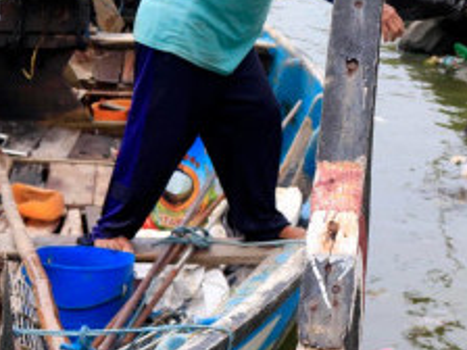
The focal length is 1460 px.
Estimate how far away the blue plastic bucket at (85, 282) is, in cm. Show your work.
Endpoints: (38, 257), (134, 257)
True size ≈ 32.4 cm
Size in the image = 134 - 38 = 96 px
Distance = focal length × true size / size in the image = 1460 × 32.4 / 96 = 492.8 cm
